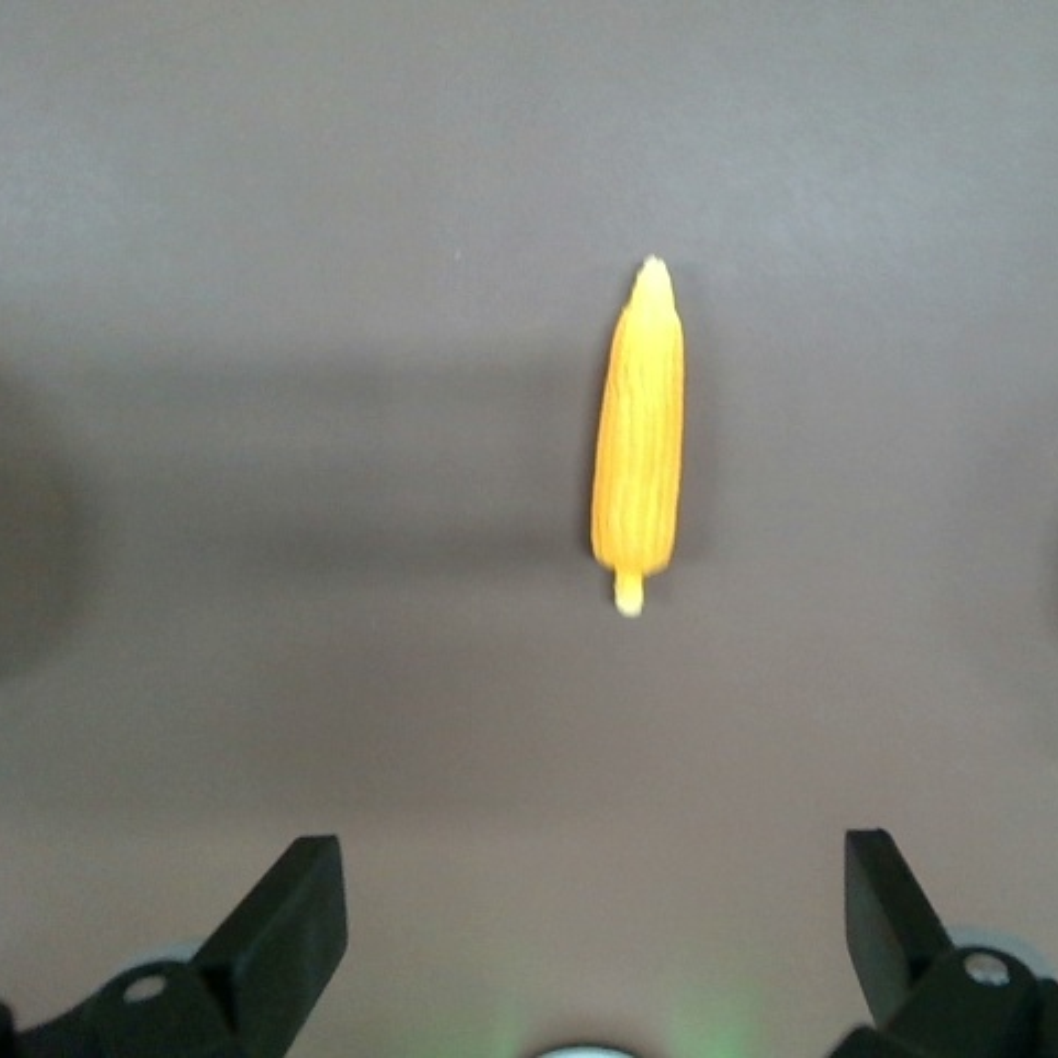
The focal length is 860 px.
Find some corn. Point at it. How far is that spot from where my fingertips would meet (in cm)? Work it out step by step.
Where the fingertips would meet: pixel (597, 843), depth ≈ 16.4 cm
Corn: pixel (640, 419), depth ≈ 48.2 cm
Forward = object depth − fingertip depth = 48.2 − 16.4 = 31.8 cm
Right of the fingertips ≈ 0.3 cm
Down from the fingertips ≈ -12.3 cm
Straight-line distance = √(forward² + right² + down²) = √(31.8² + 0.3² + (-12.3)²) = 34.1 cm
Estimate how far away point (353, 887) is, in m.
0.619
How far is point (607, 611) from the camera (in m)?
0.554
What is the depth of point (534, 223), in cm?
48.4
